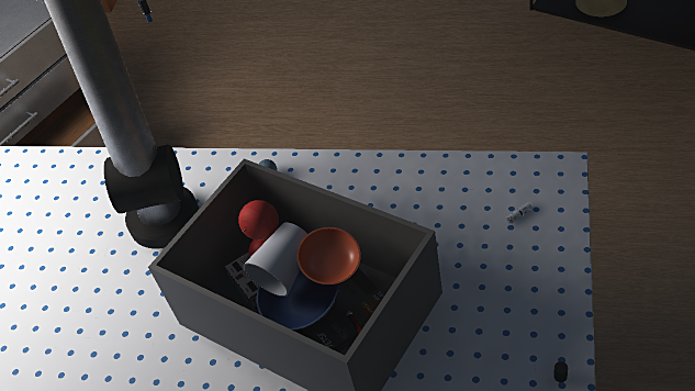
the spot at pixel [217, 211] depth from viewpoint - 1.45 metres.
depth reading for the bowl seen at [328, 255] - 1.38 metres.
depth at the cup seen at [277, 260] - 1.34 metres.
